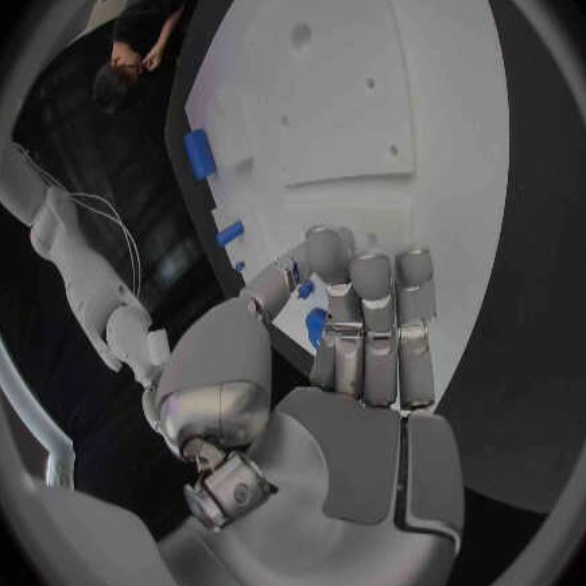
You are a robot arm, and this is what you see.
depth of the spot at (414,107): 6.1 cm
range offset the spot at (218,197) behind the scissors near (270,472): not in this picture
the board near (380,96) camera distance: 6.4 cm
